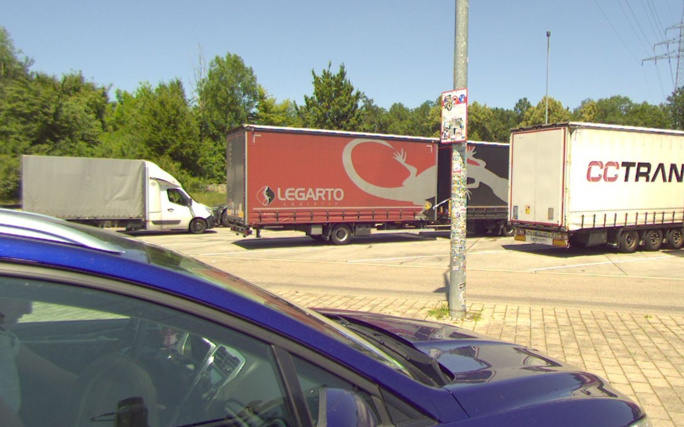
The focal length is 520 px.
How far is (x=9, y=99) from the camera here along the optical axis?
127ft

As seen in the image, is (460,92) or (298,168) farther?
(298,168)

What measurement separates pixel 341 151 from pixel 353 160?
57 cm

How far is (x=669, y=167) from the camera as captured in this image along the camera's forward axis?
17.4 metres

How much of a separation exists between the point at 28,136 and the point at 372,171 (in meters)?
29.6

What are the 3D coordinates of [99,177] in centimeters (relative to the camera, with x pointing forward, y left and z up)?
(2240, 983, 140)

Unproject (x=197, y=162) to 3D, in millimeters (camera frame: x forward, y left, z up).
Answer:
(40730, 10785, 3696)

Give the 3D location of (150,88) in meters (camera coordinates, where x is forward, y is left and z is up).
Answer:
(46.27, 16.18, 10.23)

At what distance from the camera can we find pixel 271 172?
59.1 ft

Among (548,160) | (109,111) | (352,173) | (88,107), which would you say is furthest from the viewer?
(109,111)

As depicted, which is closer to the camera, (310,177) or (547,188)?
(547,188)

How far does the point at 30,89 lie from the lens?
39.4 metres

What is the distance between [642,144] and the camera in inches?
659

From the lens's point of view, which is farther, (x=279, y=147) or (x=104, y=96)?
(x=104, y=96)

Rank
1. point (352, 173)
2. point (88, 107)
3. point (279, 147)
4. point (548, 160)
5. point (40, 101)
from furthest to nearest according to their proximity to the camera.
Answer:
point (88, 107)
point (40, 101)
point (352, 173)
point (279, 147)
point (548, 160)

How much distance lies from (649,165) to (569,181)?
154 inches

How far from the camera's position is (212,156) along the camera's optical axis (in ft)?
136

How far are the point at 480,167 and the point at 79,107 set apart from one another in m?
33.1

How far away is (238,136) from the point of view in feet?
59.3

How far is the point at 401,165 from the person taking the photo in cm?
2022

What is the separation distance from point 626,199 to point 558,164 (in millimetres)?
3254

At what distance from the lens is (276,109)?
44361 mm

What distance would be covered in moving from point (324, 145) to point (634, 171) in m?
10.5
